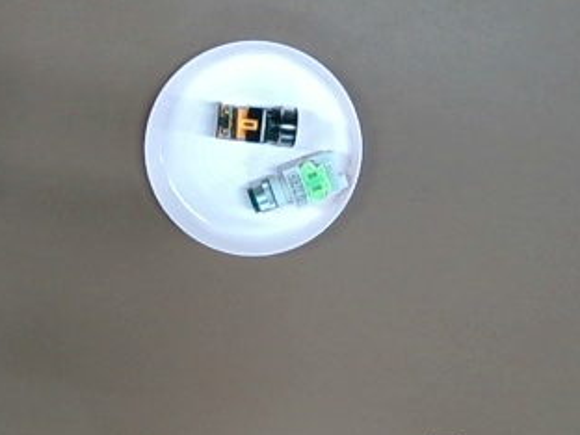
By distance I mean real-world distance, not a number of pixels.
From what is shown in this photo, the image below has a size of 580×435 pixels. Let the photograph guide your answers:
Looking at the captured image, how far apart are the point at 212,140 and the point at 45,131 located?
5.71 inches

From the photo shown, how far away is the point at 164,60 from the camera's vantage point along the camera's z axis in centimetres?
60.1

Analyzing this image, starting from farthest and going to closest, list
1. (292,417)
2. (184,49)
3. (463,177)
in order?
1. (292,417)
2. (463,177)
3. (184,49)

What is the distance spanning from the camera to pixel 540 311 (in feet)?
2.214

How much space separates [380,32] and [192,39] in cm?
15.8

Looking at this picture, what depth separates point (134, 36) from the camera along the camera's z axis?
0.595 metres

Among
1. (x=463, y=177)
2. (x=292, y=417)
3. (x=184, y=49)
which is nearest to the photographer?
(x=184, y=49)

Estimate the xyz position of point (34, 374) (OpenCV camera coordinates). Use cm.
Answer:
(-23.8, 14.6, 66.5)

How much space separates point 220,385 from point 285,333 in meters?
0.080

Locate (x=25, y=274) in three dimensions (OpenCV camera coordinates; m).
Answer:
(-0.239, 0.051, 0.641)

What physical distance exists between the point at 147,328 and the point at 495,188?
337mm

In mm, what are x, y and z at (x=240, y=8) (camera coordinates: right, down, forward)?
(-41, -175, 594)

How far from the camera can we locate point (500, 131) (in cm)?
63.2

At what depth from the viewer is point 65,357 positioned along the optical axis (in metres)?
0.662

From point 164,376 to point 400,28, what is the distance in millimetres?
378

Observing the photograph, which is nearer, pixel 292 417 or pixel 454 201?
pixel 454 201

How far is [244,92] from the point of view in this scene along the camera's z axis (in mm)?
604

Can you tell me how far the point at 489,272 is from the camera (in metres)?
0.663

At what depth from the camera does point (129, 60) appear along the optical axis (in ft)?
1.968

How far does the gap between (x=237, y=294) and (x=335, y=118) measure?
0.182 m

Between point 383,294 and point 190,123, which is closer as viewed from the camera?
point 190,123

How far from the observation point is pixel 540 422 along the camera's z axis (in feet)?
2.306
